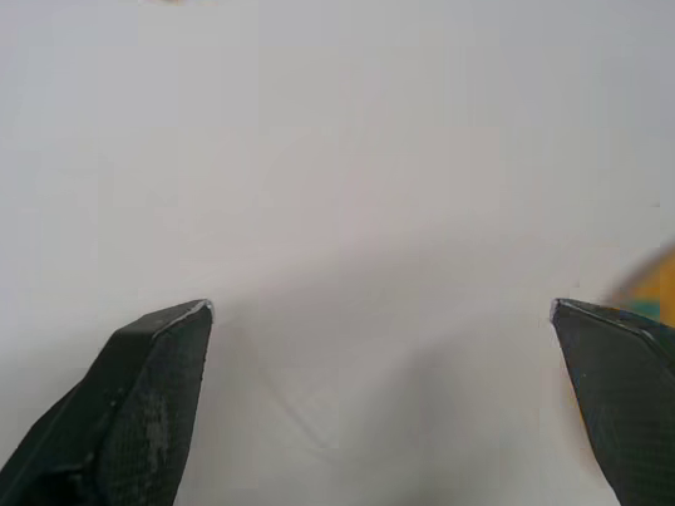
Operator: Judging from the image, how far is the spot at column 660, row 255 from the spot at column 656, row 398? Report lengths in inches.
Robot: around 5.7in
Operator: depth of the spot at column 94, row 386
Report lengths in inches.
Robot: around 2.5in
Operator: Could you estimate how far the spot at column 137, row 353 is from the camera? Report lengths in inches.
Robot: around 2.7in
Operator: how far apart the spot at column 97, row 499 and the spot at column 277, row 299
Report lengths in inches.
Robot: around 3.0in
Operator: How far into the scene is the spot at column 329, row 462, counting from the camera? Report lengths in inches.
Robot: around 4.5in
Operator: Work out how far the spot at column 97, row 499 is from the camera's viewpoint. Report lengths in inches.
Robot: around 2.2in
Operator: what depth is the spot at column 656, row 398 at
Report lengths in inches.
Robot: around 2.7in
